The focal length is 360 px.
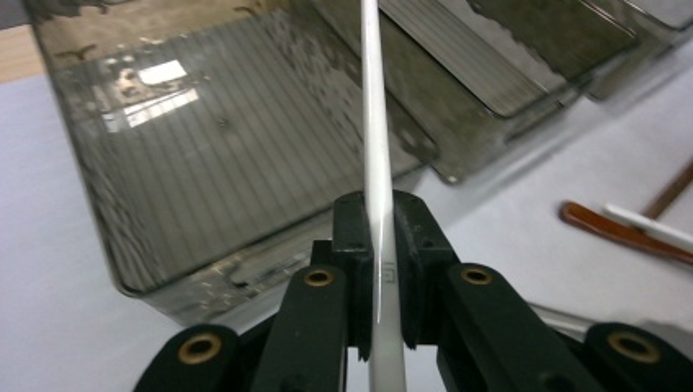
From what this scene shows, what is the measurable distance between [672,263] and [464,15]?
0.277 meters

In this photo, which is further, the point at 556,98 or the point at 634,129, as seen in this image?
the point at 634,129

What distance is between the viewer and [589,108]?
1.046 feet

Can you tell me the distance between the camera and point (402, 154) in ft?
0.668

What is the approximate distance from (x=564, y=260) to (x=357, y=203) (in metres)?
0.204

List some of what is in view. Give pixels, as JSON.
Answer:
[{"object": "white chopstick", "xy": [375, 123]}]

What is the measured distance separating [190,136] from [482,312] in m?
0.246

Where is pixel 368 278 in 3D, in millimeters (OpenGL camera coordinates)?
(5, -18, -80)

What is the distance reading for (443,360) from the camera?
7.4 centimetres

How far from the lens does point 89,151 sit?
17.6cm

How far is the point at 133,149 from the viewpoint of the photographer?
245 mm

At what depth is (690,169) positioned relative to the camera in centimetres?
29.1

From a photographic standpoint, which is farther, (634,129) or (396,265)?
(634,129)

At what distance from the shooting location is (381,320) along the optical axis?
0.081 meters

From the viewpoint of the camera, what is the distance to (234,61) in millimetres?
297

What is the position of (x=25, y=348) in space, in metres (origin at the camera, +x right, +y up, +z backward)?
(-0.166, -0.079, -0.182)

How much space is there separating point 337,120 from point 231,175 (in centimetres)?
8.8

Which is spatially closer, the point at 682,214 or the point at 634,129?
the point at 682,214
